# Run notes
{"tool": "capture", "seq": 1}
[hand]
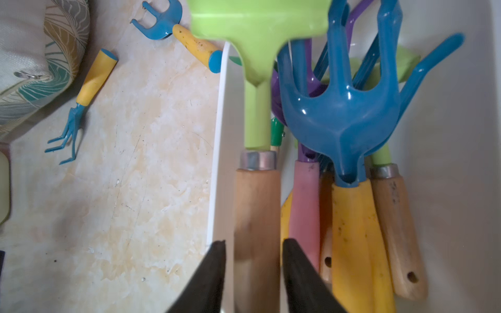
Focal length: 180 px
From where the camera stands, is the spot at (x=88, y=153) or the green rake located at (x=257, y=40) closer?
Of the spot at (x=88, y=153) and the green rake located at (x=257, y=40), the camera is closer to the green rake located at (x=257, y=40).
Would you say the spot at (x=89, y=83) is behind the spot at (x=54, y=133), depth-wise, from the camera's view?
no
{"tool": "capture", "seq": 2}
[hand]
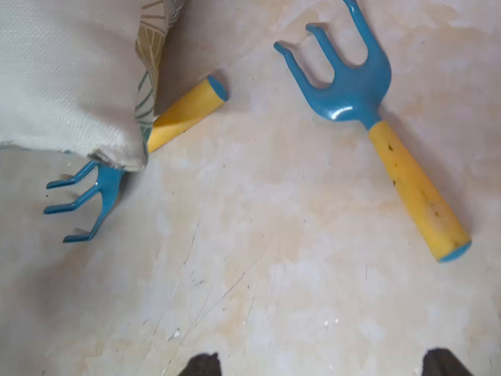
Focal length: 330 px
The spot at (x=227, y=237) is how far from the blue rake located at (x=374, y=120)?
Measured point to point, the blue rake located at (x=374, y=120) and the spot at (x=227, y=237) are 6.1 inches apart.
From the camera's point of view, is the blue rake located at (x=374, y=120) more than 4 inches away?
yes
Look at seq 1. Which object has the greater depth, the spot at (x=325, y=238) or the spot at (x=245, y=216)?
Seen from the camera, of the spot at (x=325, y=238) and the spot at (x=245, y=216) the further one is the spot at (x=325, y=238).
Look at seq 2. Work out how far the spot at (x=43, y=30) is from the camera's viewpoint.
From the look of it, the spot at (x=43, y=30) is 9.3 inches from the camera.
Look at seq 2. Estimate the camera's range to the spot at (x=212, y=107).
The depth at the spot at (x=212, y=107) is 12.4 inches.
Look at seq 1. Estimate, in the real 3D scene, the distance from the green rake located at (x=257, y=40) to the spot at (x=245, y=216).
The 3D distance between the green rake located at (x=257, y=40) and the spot at (x=245, y=216) comes to 3.1 inches.
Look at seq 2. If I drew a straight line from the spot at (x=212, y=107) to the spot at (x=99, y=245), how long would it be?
A straight line from the spot at (x=212, y=107) to the spot at (x=99, y=245) would be 7.1 inches long.
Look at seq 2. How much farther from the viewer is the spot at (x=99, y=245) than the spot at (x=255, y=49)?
The depth gap between the spot at (x=255, y=49) and the farther spot at (x=99, y=245) is 2.1 inches.
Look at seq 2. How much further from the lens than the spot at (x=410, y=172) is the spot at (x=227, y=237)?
Depth-wise, the spot at (x=227, y=237) exceeds the spot at (x=410, y=172) by 3.5 inches.
